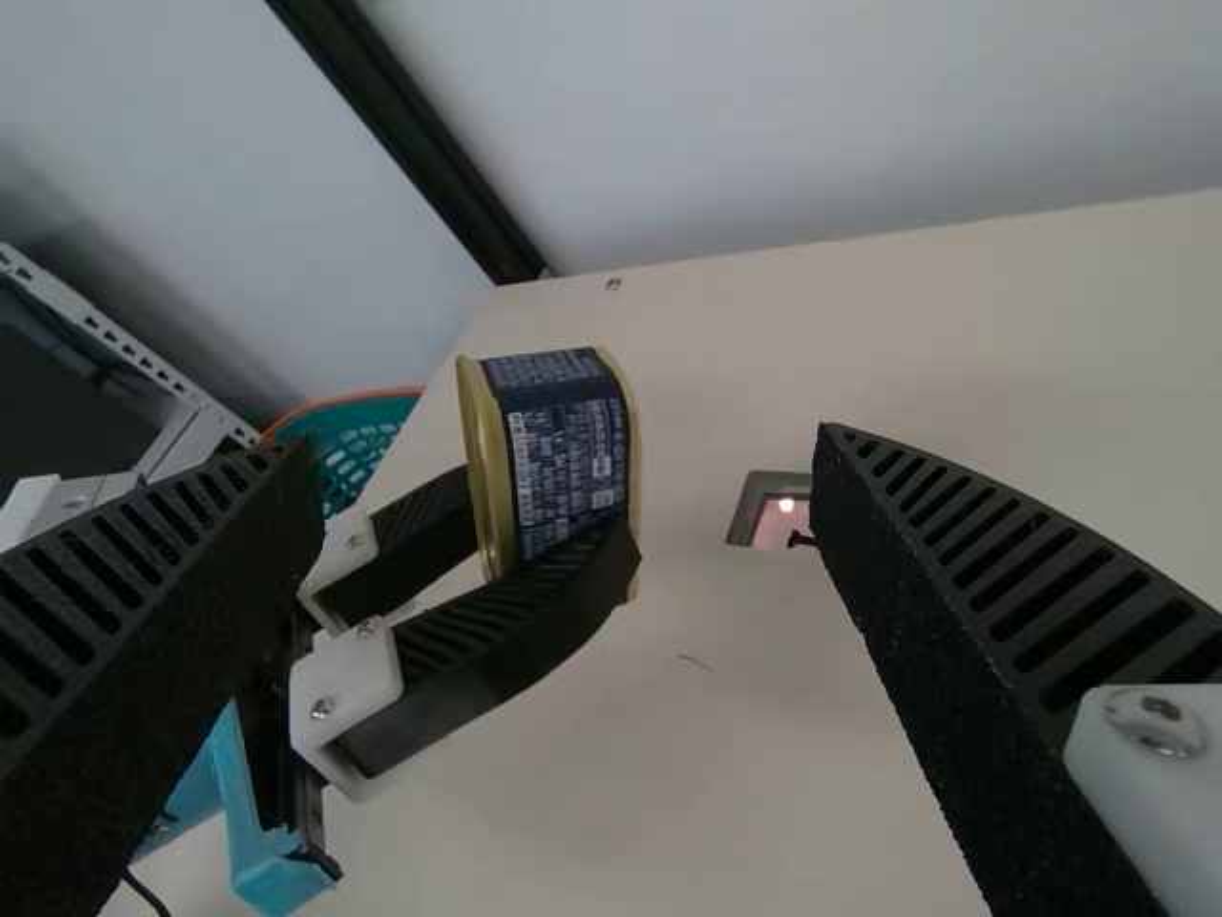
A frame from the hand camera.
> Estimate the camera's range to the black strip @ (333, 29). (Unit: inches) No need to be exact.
22 inches.
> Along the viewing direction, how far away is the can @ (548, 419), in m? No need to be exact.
0.22 metres.
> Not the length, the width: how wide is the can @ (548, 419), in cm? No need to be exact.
5 centimetres.
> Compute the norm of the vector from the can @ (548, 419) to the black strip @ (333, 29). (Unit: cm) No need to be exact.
51 centimetres.
